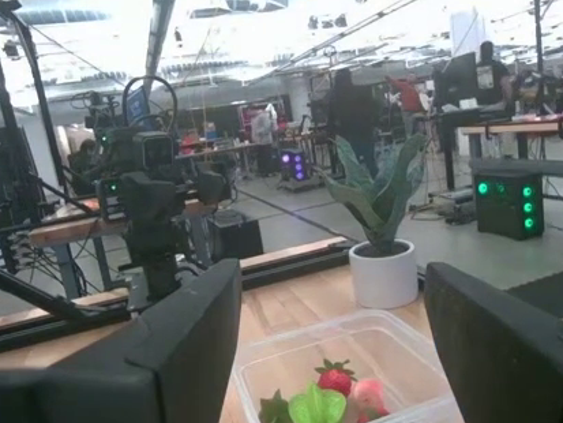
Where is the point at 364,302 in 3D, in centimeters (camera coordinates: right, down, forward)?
(12.0, 13.0, 63.1)

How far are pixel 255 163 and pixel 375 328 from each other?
4868 mm

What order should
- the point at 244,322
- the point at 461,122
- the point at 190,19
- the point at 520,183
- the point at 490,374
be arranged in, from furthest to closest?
the point at 190,19
the point at 461,122
the point at 520,183
the point at 244,322
the point at 490,374

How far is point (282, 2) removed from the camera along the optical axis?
5.007 metres

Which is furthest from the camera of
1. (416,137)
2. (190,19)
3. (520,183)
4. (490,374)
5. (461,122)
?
(190,19)

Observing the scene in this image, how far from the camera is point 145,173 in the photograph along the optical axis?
598 millimetres

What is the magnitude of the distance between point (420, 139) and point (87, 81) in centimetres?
476.6

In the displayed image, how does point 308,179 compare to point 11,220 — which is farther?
point 308,179

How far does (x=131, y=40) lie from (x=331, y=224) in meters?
2.889

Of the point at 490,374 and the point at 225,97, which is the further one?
the point at 225,97

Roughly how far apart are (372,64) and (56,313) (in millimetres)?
5025

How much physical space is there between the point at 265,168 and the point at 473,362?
17.094ft

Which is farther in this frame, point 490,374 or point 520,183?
point 520,183

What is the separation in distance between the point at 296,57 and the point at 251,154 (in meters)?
1.247

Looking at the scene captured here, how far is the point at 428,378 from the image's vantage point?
36.9 centimetres

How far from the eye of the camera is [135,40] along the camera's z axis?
4.666 metres

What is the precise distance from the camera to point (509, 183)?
126.61 inches

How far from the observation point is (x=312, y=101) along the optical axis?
4874 mm

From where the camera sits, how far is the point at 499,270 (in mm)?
2794

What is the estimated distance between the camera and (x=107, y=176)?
0.582m

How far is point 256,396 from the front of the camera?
1.393ft

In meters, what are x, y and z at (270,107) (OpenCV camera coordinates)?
(-0.118, -1.191, 5.080)

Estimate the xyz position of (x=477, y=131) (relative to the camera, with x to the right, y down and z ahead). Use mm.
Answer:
(1518, -615, 3366)
